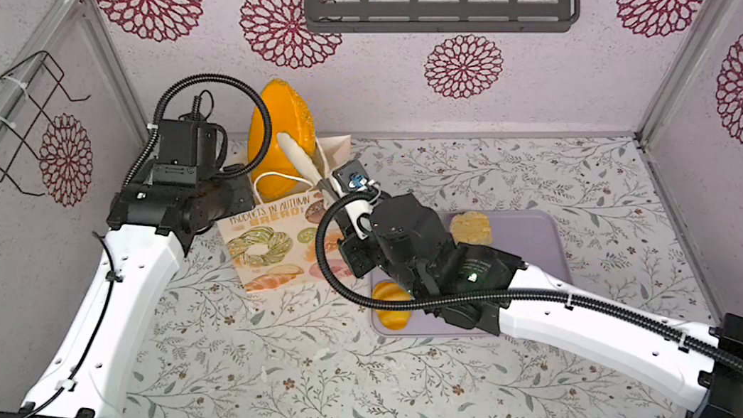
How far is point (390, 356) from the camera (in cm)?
90.6
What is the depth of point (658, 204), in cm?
111.7
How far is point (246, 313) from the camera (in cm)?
95.8
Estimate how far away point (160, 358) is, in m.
0.91
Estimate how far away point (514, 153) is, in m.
1.21
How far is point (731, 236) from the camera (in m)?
1.00
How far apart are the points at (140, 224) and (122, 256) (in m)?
0.04
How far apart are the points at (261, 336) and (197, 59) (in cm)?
59.0
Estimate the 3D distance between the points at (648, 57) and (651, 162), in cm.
26.6
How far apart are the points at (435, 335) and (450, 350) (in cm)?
3.6
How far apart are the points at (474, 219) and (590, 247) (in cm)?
24.3
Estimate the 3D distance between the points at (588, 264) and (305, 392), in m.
0.58
